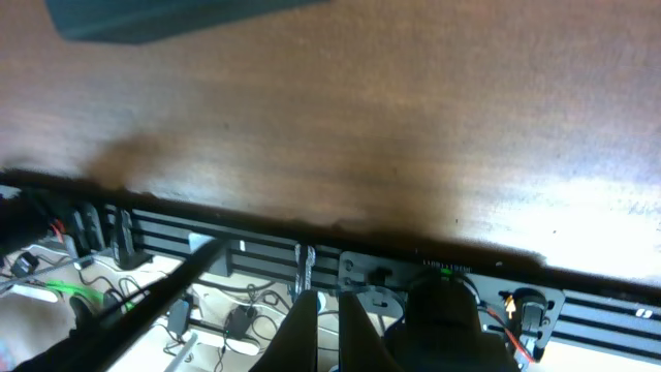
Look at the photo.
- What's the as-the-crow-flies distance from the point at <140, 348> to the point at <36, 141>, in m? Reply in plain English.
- As the crow flies, the point at <140, 348> to the point at <36, 141> is 0.331 m.
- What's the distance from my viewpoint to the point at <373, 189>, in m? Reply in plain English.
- The depth of the point at <373, 189> is 0.325 m.
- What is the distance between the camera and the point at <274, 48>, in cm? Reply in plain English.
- Relative to the camera, the point at <274, 48> sits at a depth of 30.2 cm.
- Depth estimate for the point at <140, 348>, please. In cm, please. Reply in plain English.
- The camera is separated from the point at <140, 348> by 51.1 cm.
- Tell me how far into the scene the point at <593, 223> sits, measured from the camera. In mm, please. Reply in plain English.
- In camera coordinates, the point at <593, 223> has a depth of 283 mm.
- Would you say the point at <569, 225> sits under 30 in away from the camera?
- Yep
